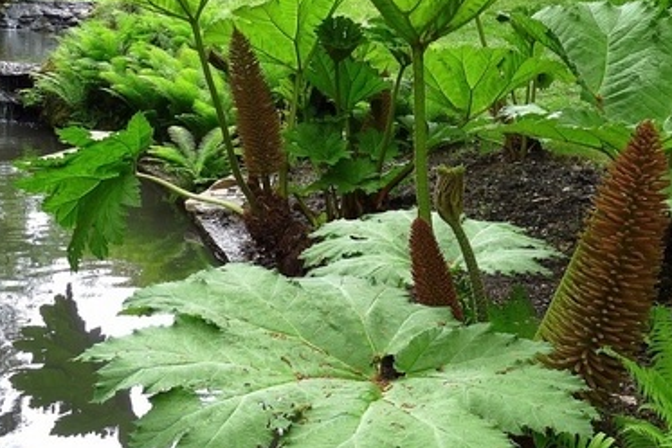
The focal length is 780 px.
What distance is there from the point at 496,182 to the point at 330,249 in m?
2.86

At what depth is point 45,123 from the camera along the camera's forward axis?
10.6 meters

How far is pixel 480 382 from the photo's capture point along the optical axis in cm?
189

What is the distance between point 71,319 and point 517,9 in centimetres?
285

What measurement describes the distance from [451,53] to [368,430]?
1.77 m

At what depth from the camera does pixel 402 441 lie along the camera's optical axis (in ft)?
5.76

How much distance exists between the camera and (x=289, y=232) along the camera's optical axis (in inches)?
168

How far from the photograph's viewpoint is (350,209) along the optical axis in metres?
4.43

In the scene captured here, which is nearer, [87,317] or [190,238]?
[87,317]

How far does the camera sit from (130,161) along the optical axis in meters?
3.58

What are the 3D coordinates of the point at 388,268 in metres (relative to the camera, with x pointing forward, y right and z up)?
(2.41, 0.16, -0.14)

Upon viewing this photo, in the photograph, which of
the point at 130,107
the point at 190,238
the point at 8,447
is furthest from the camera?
the point at 130,107

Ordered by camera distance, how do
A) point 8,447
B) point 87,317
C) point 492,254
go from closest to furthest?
point 492,254 < point 8,447 < point 87,317

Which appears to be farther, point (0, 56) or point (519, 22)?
point (0, 56)

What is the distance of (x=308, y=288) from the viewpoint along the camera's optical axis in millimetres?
2244

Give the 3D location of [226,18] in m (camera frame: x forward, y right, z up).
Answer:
(4.03, -0.57, 1.07)

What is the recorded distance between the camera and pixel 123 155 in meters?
3.50

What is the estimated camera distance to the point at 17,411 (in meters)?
3.35

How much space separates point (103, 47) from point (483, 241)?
325 inches

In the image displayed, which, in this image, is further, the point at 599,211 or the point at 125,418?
the point at 125,418

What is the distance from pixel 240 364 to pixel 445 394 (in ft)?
1.68

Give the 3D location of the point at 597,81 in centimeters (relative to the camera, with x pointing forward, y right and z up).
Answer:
(268, 91, 50)

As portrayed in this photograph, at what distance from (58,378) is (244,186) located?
1314mm
